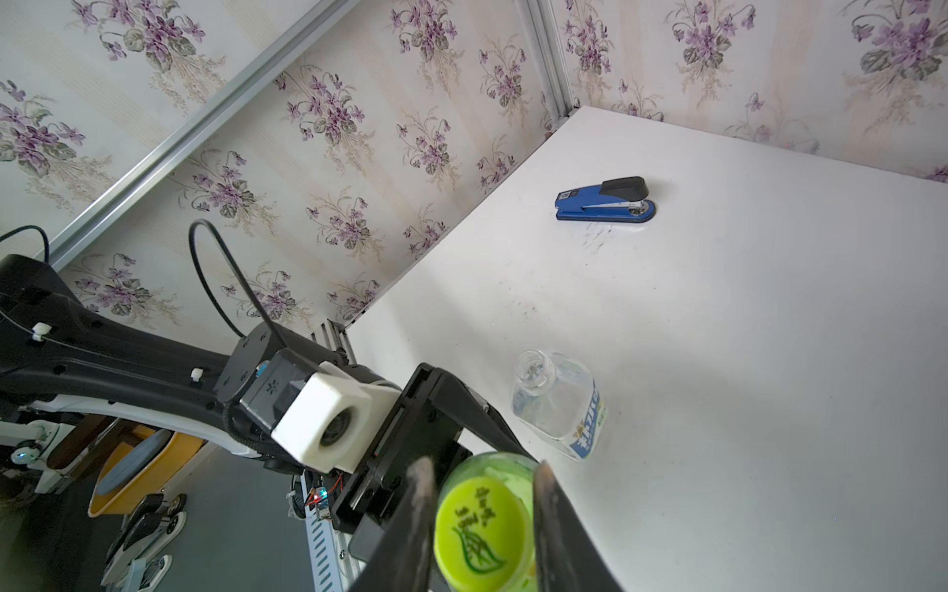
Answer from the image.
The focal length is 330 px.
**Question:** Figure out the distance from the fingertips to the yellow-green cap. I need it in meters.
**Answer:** 0.012 m

